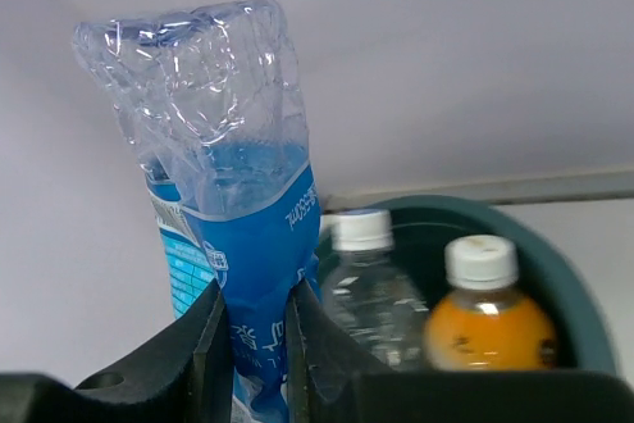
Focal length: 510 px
Q1. In a NumPy image array indexed as img[row, col] with row 0 at the top, is the row index of the orange bottle @ column 487, row 326 larger than that of the white cap @ column 480, row 262?
Options: no | yes
A1. yes

Q2. If this photo were rotated a quarter turn anticlockwise, which part would the orange bottle @ column 487, row 326 end up in, top or bottom?
Options: top | bottom
A2. top

